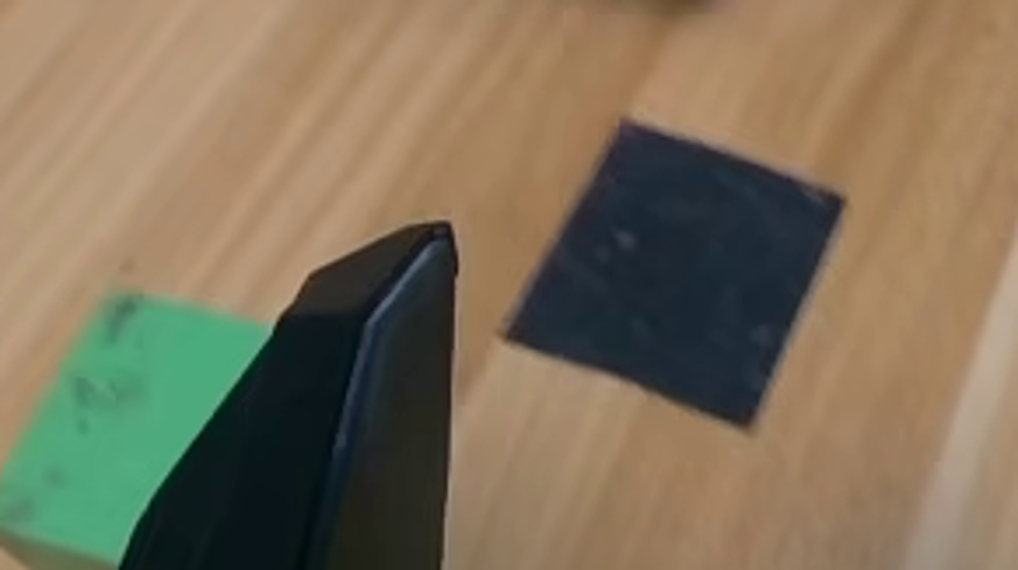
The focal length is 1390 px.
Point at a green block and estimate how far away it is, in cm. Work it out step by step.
Location: (120, 445)
Edges: (28, 567), (191, 307)
Size in pixels = sqrt((191 - 28)^2 + (567 - 307)^2) = 307 px
Physical size: about 4.4 cm
Depth = focal length * physical size / size in pixels = 1390 * 4.4 / 307 = 19.9 cm
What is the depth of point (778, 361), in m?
0.25
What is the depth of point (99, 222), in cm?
27.0
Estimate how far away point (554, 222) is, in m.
0.27
